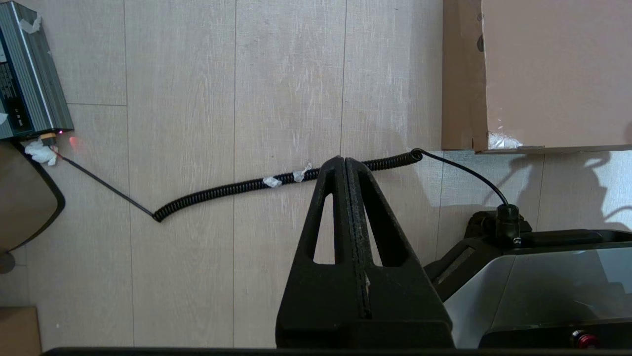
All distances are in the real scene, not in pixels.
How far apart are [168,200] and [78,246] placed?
21.2cm

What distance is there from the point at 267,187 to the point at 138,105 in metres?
0.29

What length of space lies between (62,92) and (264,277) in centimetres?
52.4

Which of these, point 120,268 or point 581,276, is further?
point 120,268

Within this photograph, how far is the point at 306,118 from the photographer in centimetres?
63.0

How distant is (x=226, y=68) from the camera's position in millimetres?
615

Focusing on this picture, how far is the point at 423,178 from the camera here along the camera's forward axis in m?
0.64

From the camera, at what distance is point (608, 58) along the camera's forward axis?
0.49 meters

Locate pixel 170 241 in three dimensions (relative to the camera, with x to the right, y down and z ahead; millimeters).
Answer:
(-291, 117, 650)

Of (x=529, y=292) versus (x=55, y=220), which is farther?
(x=55, y=220)

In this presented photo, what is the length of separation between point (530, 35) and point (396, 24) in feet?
0.76

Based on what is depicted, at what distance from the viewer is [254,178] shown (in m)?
0.64

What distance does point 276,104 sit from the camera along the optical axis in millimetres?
625

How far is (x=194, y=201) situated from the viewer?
0.63 metres

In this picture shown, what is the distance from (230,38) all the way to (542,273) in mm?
624

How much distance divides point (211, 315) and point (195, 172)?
0.981 ft

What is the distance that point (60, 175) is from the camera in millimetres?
631

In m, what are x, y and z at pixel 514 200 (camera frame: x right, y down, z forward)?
(0.406, 0.034, 0.649)

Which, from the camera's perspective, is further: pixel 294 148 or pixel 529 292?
pixel 294 148

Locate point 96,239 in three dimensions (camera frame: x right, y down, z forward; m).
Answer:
(-0.440, 0.112, 0.648)

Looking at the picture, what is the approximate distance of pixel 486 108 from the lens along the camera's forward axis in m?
0.47
